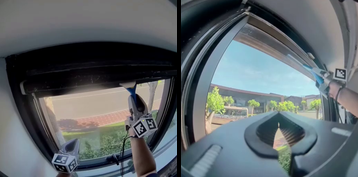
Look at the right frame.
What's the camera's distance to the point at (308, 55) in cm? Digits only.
26.5
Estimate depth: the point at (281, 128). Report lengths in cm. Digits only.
10.1
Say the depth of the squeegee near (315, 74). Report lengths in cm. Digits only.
26.5
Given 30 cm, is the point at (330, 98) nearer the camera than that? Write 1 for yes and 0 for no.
0
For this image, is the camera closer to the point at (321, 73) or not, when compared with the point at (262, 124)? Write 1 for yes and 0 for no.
0
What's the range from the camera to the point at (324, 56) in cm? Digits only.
39.0
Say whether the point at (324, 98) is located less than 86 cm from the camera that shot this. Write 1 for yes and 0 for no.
1
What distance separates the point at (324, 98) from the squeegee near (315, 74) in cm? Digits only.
38.1
